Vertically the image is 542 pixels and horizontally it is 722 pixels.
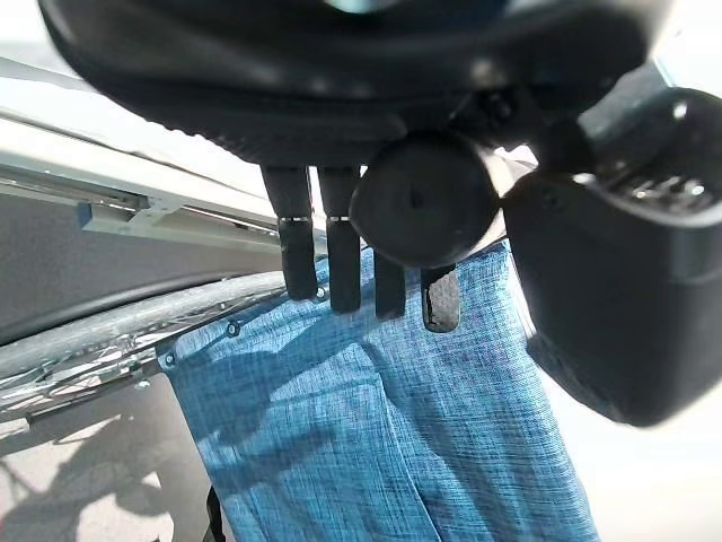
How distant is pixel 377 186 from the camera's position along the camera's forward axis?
0.073 m

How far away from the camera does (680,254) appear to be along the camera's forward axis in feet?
0.157

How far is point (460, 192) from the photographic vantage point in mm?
66

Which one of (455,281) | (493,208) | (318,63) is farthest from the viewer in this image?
(455,281)

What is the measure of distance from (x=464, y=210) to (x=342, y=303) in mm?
96

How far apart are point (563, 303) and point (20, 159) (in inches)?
8.80

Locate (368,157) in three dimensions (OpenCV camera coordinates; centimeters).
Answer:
(-0.2, -2.7, 7.2)

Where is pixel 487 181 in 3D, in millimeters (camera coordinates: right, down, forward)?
(21, -20, 65)

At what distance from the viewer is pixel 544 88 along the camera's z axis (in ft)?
0.165

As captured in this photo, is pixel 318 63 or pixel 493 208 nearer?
pixel 318 63

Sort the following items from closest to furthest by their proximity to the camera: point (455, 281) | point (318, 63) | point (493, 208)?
point (318, 63) → point (493, 208) → point (455, 281)

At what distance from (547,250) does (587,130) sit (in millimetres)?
20

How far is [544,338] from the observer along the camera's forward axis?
7.8 cm

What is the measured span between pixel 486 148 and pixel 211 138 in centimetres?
5.3

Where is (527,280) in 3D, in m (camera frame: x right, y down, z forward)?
(0.032, -0.001, 0.072)

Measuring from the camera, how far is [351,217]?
0.085 metres

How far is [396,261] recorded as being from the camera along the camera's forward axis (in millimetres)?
84

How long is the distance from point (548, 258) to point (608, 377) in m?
0.029

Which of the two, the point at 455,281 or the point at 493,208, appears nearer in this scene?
the point at 493,208

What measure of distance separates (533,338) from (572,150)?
1.73 inches

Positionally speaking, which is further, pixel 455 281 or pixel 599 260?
pixel 455 281

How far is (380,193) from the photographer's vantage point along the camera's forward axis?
0.073 meters

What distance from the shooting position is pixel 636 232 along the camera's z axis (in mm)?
49
